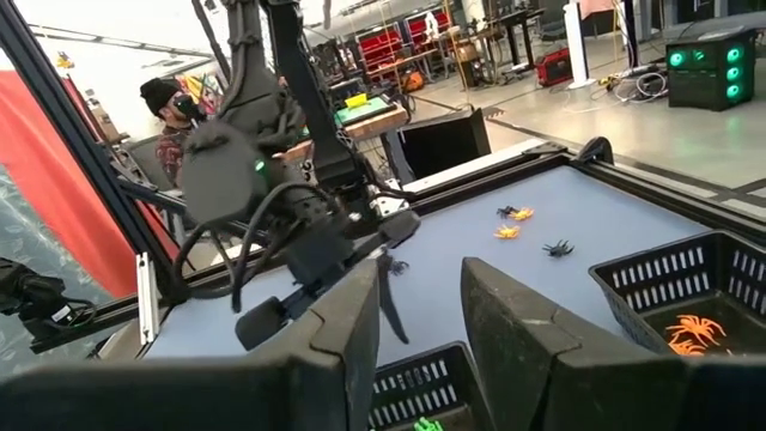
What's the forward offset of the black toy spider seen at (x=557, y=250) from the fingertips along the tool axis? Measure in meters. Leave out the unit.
0.309
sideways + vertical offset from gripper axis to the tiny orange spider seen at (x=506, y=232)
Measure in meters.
right: 0.157, down: 0.154
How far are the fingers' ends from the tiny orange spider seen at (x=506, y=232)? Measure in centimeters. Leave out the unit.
44.1
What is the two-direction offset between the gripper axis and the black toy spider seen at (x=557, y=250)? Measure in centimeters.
right: 19.2, down: 14.5
